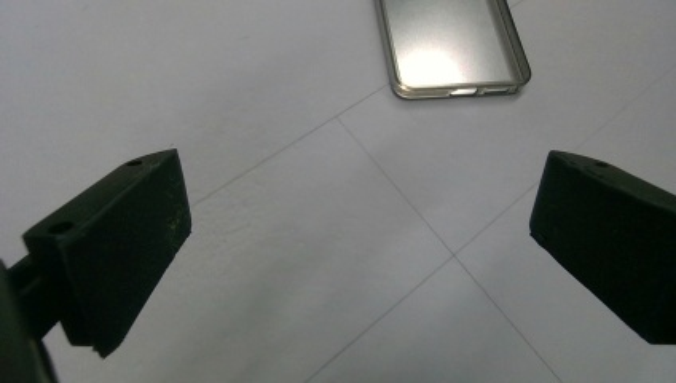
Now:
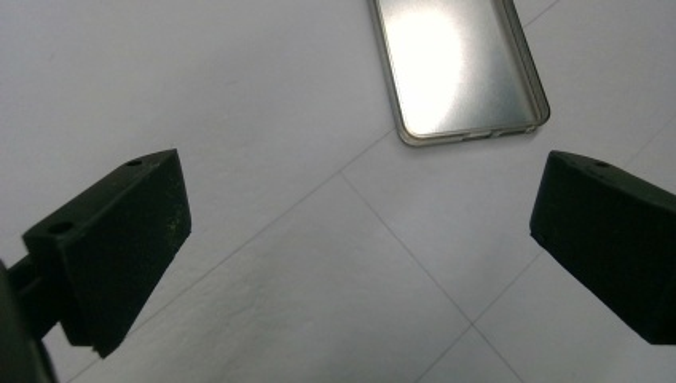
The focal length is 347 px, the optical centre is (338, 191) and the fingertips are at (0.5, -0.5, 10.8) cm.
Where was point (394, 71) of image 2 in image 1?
[390, 33]
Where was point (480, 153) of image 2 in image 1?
[467, 109]
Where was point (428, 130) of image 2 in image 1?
[419, 83]
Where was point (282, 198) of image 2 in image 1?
[283, 136]
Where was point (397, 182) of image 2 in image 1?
[389, 128]
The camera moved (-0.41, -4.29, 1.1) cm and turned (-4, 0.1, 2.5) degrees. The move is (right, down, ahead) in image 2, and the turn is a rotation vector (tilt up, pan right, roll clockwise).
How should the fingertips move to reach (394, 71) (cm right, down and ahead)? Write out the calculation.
In image 1: (390, 33)
Lens distortion: small
Corrected for the turn = (390, 33) rotated by (4, -0.1, -2.5) degrees = (383, 1)
Parallax in y = 1 - 71 = -70 px
Pixels from centre = 1 - 191 = -190 px
Depth = (focal length * move down - pixels from centre * move ahead) / parallax = (347 * (-4.29) - (-190) * 1.1) / (-70) = (-1488.63 - (-209)) / (-70) = -1279.63 / (-70) = 18.3 cm
Right of the camera = (x - centre x) * depth / focal length = (394 - 338) * 18.3 / 347 = 3.0 cm
Down from the camera = (y - centre y) * depth / focal length = (71 - 191) * 18.3 / 347 = -6.3 cm
Offset = (right, down, depth) - fingertips = (3.0, -6.3, 18.3) - (0.5, -0.5, 10.8) = (2.5, -5.8, 7.5) cm
If I closed now, would that point be between the fingertips? no
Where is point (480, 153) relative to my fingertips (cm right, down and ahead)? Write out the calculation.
In image 1: (467, 109)
Lens distortion: small
Corrected for the turn = (467, 109) rotated by (4, -0.1, -2.5) degrees = (465, 77)
Parallax in y = 77 - 153 = -76 px
Pixels from centre = 77 - 191 = -114 px
Depth = (focal length * move down - pixels from centre * move ahead) / parallax = (347 * (-4.29) - (-114) * 1.1) / (-76) = (-1488.63 - (-125.4)) / (-76) = -1363.23 / (-76) = 17.9 cm
Right of the camera = (x - centre x) * depth / focal length = (480 - 338) * 17.9 / 347 = 7.3 cm
Down from the camera = (y - centre y) * depth / focal length = (153 - 191) * 17.9 / 347 = -2.0 cm
Offset = (right, down, depth) - fingertips = (7.3, -2.0, 17.9) - (0.5, -0.5, 10.8) = (6.8, -1.5, 7.1) cm
If I closed now, would that point be between the fingertips? no
